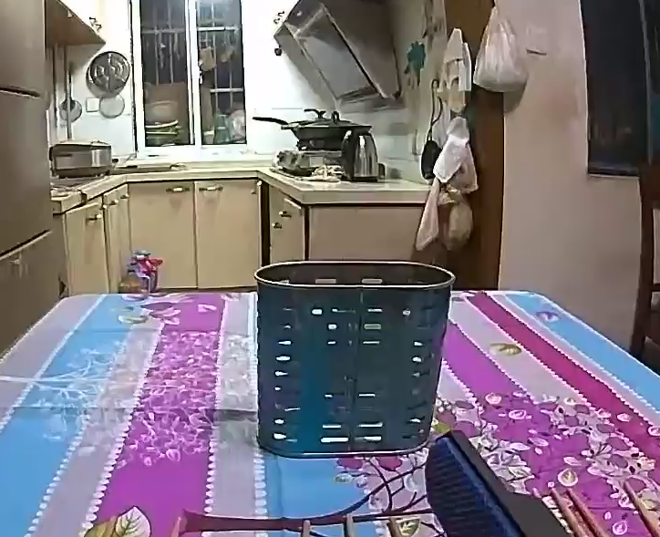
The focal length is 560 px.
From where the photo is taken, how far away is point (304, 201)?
73.06 inches

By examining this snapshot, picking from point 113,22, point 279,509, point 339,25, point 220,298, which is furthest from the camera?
point 113,22

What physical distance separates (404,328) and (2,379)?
1.361 ft

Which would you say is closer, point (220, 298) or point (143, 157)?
point (220, 298)

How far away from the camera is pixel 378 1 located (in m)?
2.396

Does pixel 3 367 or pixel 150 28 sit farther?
pixel 150 28

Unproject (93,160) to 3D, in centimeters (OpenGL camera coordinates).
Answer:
(-128.8, 60.6, -286.9)

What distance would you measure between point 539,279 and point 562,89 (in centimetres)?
62.0

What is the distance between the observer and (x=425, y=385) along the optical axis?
1.417 ft

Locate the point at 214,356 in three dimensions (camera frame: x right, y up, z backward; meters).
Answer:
(-0.129, -0.099, -0.622)

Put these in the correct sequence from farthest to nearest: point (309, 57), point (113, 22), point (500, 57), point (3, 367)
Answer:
point (113, 22)
point (309, 57)
point (500, 57)
point (3, 367)

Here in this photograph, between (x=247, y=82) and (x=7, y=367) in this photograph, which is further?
(x=247, y=82)

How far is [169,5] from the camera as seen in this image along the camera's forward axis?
11.069 feet

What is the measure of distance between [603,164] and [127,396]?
6.036 feet

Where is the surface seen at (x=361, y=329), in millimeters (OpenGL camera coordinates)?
(24, -44, -409)

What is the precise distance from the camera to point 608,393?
54.6cm

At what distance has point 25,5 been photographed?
1.070 metres

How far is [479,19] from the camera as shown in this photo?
1.600m

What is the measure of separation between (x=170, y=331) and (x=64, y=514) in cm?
37.4

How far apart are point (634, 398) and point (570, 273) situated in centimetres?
139.6

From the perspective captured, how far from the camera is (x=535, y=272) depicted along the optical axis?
1780mm

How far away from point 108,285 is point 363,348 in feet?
7.301

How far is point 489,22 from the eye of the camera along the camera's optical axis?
1553mm
